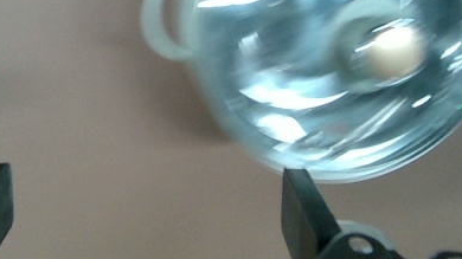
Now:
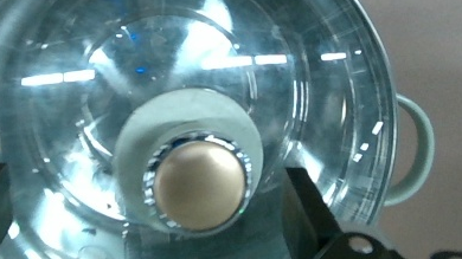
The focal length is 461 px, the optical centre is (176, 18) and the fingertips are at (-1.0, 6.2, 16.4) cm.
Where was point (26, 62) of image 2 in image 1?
out of view
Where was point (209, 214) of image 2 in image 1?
[403, 67]
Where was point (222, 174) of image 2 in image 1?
[410, 45]
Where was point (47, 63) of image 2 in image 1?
out of view
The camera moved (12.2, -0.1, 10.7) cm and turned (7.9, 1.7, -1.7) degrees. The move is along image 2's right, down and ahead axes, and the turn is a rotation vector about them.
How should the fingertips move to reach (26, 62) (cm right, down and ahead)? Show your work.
Same point in image 1: out of view, so can't triangulate
Estimated depth ≈ 25.2 cm
Right of the camera = (x − centre x) × depth / focal length = (26 − 176) × 25.2 / 461 = -8.2 cm
Down from the camera = (y − centre y) × depth / focal length = (62 − 18) × 25.2 / 461 = 2.4 cm
From the fingertips = (right, down, depth) − fingertips = (-8.2, 2.4, 25.2) − (-1.0, 6.2, 16.4) = (-7.2, -3.8, 8.8) cm
Between the fingers? no
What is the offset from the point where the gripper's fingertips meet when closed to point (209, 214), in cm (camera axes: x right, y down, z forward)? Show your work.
Same point in image 1: (403, 67)
Lens distortion: small
Corrected for the turn = (403, 67) rotated by (-7.9, -1.7, 1.7) degrees = (389, 138)
Disparity in x = 389 − 209 = 180 px
Pixels from centre = 389 − 176 = 213 px
Depth = (focal length × move right − pixels from centre × move ahead) / disparity = (461 × 12.2 − 213 × 10.7) / 180 = (5624.2 − 2279.1) / 180 = 3345.1 / 180 = 18.6 cm
Right of the camera = (x − centre x) × depth / focal length = (209 − 176) × 18.6 / 461 = 1.3 cm
Down from the camera = (y − centre y) × depth / focal length = (214 − 18) × 18.6 / 461 = 7.9 cm
From the fingertips = (right, down, depth) − fingertips = (1.3, 7.9, 18.6) − (-1.0, 6.2, 16.4) = (2.3, 1.7, 2.2) cm
Between the fingers? no
